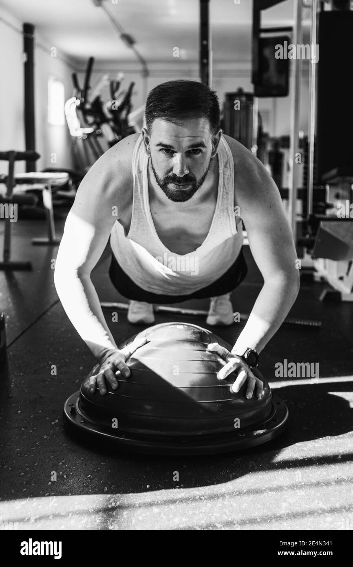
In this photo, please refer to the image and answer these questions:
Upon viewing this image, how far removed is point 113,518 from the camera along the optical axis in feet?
3.14

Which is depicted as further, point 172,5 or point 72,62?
point 72,62

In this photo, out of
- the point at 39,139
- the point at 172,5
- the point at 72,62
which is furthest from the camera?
the point at 72,62

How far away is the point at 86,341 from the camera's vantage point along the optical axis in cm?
133

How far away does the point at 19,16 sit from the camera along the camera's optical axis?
8062mm

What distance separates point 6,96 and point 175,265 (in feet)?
22.8

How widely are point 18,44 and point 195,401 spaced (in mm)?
8440

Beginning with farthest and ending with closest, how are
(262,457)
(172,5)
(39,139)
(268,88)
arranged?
(39,139)
(172,5)
(268,88)
(262,457)

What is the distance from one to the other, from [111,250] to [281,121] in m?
10.6

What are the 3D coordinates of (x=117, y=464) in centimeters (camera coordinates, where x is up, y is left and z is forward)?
(-39, 13, 116)

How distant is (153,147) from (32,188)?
4650 mm

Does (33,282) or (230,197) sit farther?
(33,282)

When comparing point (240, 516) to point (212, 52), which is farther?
point (212, 52)

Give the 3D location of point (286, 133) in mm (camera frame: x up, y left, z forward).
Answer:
(3303, -2424, 11883)

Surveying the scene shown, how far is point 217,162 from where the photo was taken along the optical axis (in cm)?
138

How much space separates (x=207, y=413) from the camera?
3.86ft

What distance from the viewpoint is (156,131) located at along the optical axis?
1.21 m

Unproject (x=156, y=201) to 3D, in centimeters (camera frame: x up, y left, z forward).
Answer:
(21, 5, 141)

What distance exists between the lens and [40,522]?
3.11ft

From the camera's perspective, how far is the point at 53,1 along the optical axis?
23.7ft

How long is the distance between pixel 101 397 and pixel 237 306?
4.72 ft

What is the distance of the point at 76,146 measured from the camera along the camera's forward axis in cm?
979

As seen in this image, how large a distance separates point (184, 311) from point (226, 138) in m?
1.06
